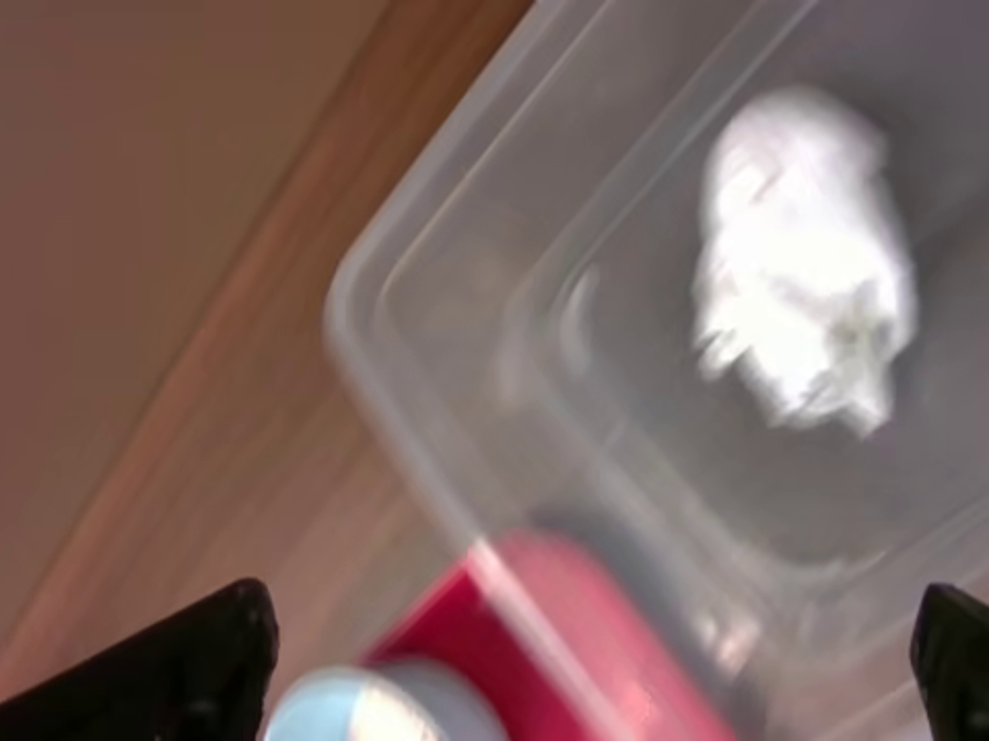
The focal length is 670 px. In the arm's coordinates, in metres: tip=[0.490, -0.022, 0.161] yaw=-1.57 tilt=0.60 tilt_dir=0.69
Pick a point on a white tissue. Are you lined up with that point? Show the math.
White tissue: pixel (802, 291)
Going straight down, the gripper lands at: (772, 473)
Error right in the picture ≈ 0.013 m
Error up in the picture ≈ 0.062 m
Picture right, in the arm's axes = (cos(yaw), sin(yaw)) = (cos(-1.57), sin(-1.57)) = (0.001, -1.000)
Picture up, in the arm's axes = (-sin(yaw), cos(yaw)) = (1.000, 0.001)
Move = error right × picture right + error up × picture up = 0.013 × (0.001, -1.000) + 0.062 × (1.000, 0.001) = (0.062, -0.013) m
New position = tip + move = (0.490, -0.022) + (0.062, -0.013) = (0.552, -0.035) m
Distance to move = √(0.062² + (-0.013)²) = 0.063 m
Lined up (within 0.02 m)? 0.063 ≥ 0.02, so no
